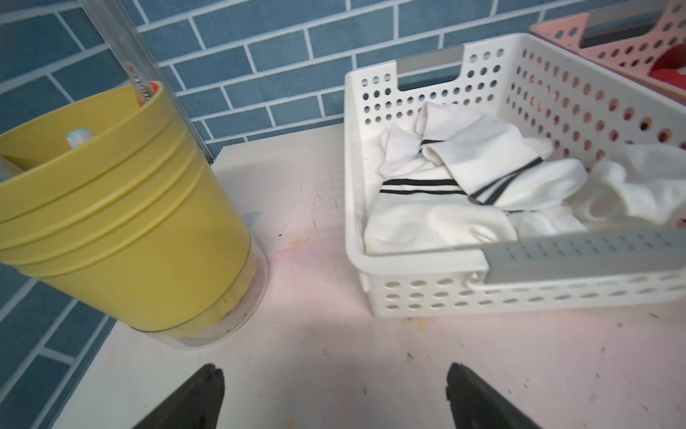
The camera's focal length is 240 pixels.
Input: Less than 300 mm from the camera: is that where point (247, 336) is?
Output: yep
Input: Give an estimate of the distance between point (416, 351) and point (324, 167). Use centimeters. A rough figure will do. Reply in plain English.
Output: Point (324, 167) lies at a distance from point (416, 351) of about 25 cm.
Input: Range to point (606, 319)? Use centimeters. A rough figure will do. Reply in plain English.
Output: Looking through the camera, point (606, 319) is about 16 cm away.
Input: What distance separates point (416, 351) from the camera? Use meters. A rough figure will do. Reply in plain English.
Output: From where the picture was taken, point (416, 351) is about 0.17 m away.
